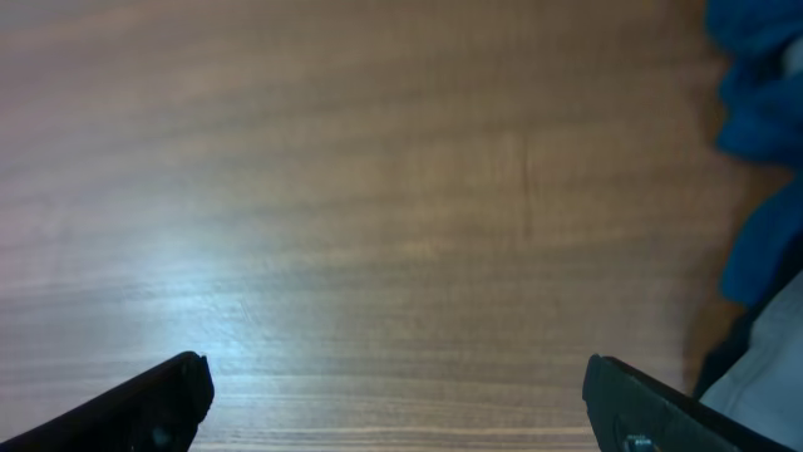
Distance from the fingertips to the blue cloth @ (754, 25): 14.9 inches.
